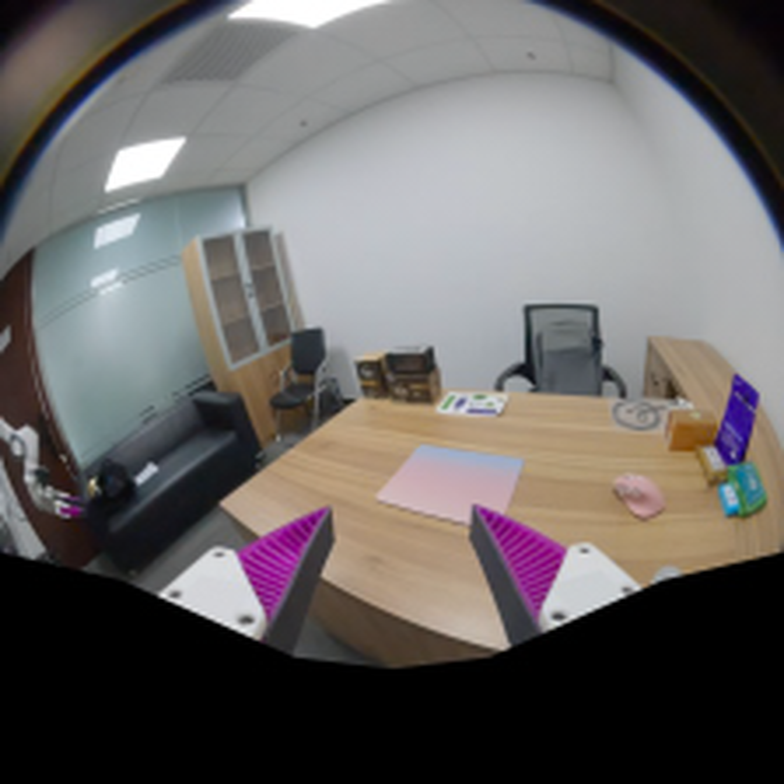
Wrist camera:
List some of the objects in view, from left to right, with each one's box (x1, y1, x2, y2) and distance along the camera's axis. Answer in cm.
- black leather sofa: [80, 392, 259, 570]; 183.4 cm
- wooden cabinet: [182, 228, 301, 441]; 233.5 cm
- black chair: [270, 329, 336, 441]; 261.7 cm
- brown box: [354, 354, 385, 385]; 103.4 cm
- brown box: [360, 382, 388, 399]; 107.5 cm
- pink and blue mat: [378, 444, 525, 525]; 61.4 cm
- brown box: [388, 368, 441, 402]; 98.9 cm
- black chair: [494, 304, 626, 399]; 143.3 cm
- black bag: [536, 318, 602, 396]; 126.1 cm
- coiled gray cable: [612, 399, 668, 430]; 63.4 cm

